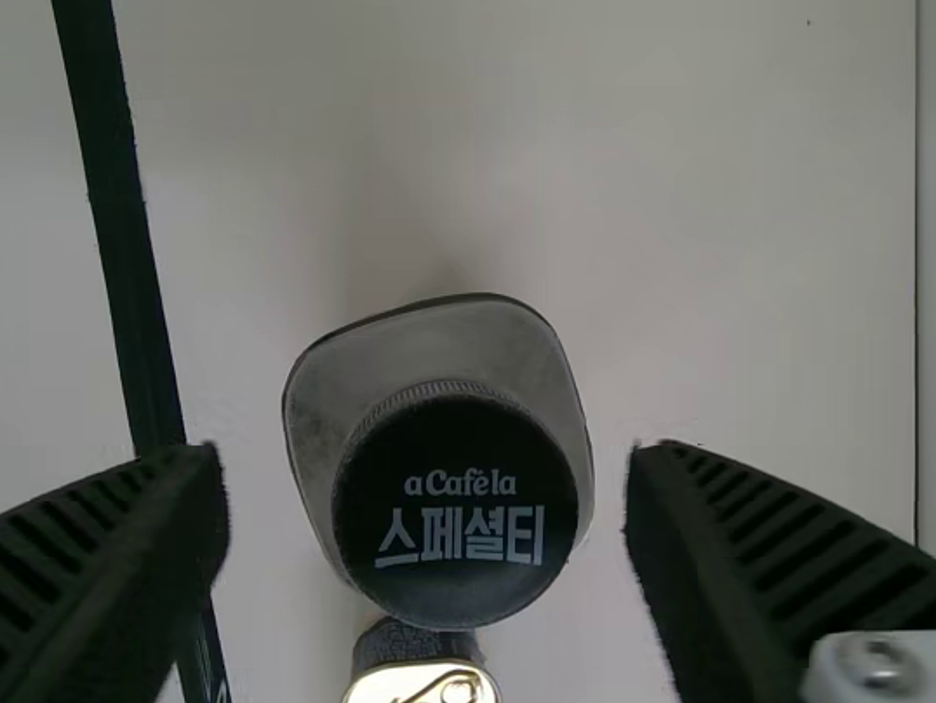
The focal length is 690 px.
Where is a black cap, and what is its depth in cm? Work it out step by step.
Position in the image: (453, 503)
Edge pixels: (364, 421), (539, 595)
Size in pixels = √((539 − 364)² + (595 − 421)²) = 247 px
True size ≈ 4.0 cm
Depth = focal length × true size ÷ size in pixels = 690 × 4.0 ÷ 247 = 11.2 cm
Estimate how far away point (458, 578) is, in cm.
10.9
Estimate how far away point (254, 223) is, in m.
0.253
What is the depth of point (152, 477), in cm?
10.4
